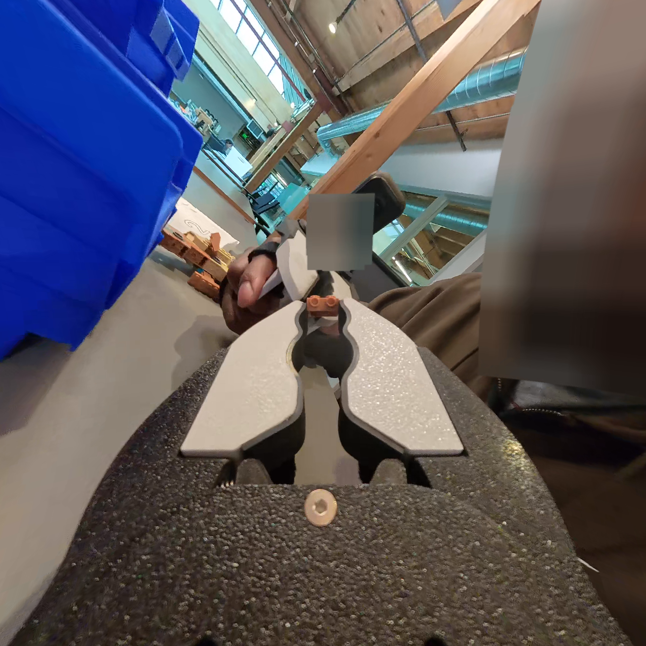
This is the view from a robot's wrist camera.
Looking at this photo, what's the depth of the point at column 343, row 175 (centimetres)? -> 163cm.
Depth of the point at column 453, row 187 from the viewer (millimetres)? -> 3012mm.
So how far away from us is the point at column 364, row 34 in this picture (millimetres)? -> 3786mm.
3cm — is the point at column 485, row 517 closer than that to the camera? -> No.
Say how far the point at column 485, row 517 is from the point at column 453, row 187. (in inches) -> 143in.
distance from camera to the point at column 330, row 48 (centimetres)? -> 462cm.
